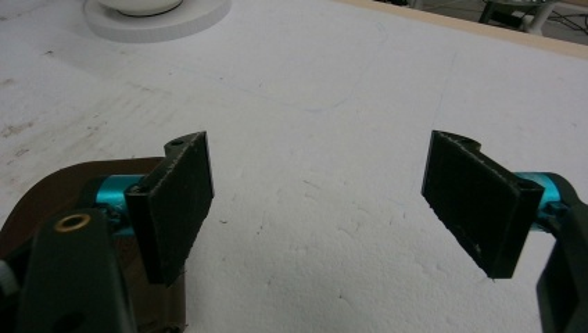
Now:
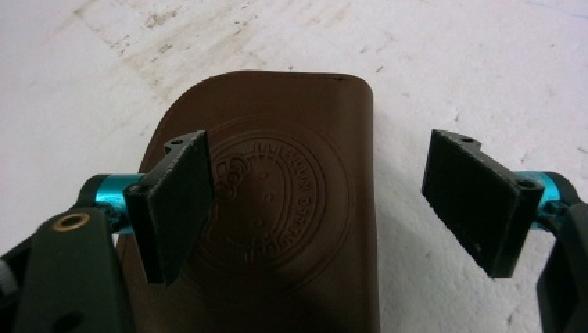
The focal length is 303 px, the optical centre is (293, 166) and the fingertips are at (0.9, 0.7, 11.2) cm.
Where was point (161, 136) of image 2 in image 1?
[17, 215]
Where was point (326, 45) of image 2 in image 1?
[159, 138]
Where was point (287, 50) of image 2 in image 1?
[130, 144]
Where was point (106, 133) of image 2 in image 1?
out of view
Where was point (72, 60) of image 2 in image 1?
out of view
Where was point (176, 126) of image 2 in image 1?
[34, 205]
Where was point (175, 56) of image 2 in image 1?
[32, 157]
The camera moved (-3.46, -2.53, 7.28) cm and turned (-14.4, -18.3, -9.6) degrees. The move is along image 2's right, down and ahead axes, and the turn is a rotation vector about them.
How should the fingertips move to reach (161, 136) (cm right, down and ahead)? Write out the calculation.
Same point in image 1: (17, 215)
Lens distortion: small
Corrected for the turn = (17, 215) rotated by (14.4, 18.3, 9.6) degrees = (159, 105)
Parallax in y = 105 − 136 = -31 px
Pixels from centre = 105 − 166 = -61 px
Depth = (focal length × move down − pixels from centre × move ahead) ÷ parallax = (303 × (-2.53) − (-61) × 7.28) ÷ (-31) = (-766.59 − (-444.08)) ÷ (-31) = -322.51 ÷ (-31) = 10.4 cm
Right of the camera = (x − centre x) × depth ÷ focal length = (161 − 293) × 10.4 ÷ 303 = -4.5 cm
Down from the camera = (y − centre y) × depth ÷ focal length = (136 − 166) × 10.4 ÷ 303 = -1.0 cm
Offset = (right, down, depth) − fingertips = (-4.5, -1.0, 10.4) − (0.9, 0.7, 11.2) = (-5.4, -1.7, -0.8) cm
Between the fingers? no
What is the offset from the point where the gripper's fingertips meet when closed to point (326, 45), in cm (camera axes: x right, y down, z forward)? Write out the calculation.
Same point in image 1: (159, 138)
Lens distortion: small
Corrected for the turn = (159, 138) rotated by (14.4, 18.3, 9.6) degrees = (271, 49)
Parallax in x = 271 − 326 = -55 px
Pixels from centre = 271 − 293 = -22 px
Depth = (focal length × move right − pixels from centre × move ahead) ÷ parallax = (303 × (-3.46) − (-22) × 7.28) ÷ (-55) = (-1048.38 − (-160.16)) ÷ (-55) = -888.22 ÷ (-55) = 16.1 cm
Right of the camera = (x − centre x) × depth ÷ focal length = (326 − 293) × 16.1 ÷ 303 = 1.8 cm
Down from the camera = (y − centre y) × depth ÷ focal length = (45 − 166) × 16.1 ÷ 303 = -6.4 cm
Offset = (right, down, depth) − fingertips = (1.8, -6.4, 16.1) − (0.9, 0.7, 11.2) = (0.9, -7.1, 4.9) cm
Between the fingers? no
